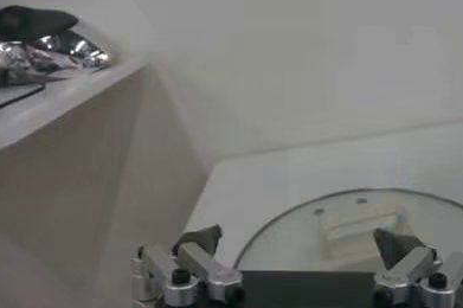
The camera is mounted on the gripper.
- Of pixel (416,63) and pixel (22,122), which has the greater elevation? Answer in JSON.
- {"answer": "pixel (22,122)"}
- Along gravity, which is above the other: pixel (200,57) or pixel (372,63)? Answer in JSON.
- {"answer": "pixel (200,57)"}
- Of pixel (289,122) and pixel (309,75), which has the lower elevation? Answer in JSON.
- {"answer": "pixel (289,122)"}
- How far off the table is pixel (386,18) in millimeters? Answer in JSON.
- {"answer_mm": 183}
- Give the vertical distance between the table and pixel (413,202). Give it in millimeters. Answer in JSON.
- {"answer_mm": 0}
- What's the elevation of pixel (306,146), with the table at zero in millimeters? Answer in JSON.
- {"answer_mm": 0}
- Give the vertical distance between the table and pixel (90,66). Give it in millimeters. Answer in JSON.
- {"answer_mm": 210}
